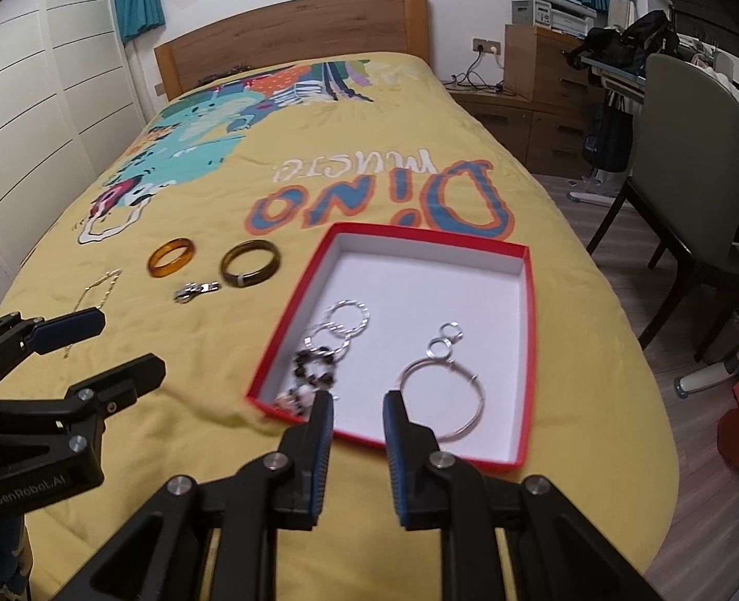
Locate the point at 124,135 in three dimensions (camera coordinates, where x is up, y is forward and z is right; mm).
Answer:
(1058, 1331, -1495)

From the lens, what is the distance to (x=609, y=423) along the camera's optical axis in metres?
0.20

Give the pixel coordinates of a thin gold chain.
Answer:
[101, 284]

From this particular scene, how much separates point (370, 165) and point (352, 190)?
102 millimetres

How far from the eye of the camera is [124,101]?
1.25m

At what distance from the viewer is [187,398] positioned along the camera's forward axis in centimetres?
24.4

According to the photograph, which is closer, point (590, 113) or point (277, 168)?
point (277, 168)

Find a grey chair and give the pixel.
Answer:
(694, 185)

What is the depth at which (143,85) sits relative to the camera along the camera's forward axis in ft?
4.37

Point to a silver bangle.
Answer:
(440, 398)

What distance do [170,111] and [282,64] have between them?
0.61m

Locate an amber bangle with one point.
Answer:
(172, 258)

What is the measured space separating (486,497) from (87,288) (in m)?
0.59

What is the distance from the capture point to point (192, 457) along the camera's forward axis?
0.692 feet

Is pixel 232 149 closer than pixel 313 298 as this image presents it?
No

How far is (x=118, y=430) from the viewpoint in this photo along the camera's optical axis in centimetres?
21.9

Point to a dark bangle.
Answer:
(251, 263)

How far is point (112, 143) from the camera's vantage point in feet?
4.04

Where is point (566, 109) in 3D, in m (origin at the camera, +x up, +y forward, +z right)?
(0.997, 1.185, 1.022)

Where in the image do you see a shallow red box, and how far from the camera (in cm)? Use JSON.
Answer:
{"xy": [430, 237], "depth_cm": 31.5}

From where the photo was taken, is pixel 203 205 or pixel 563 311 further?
pixel 203 205

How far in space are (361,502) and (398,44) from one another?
6.171 ft

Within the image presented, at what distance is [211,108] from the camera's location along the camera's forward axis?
3.575 feet
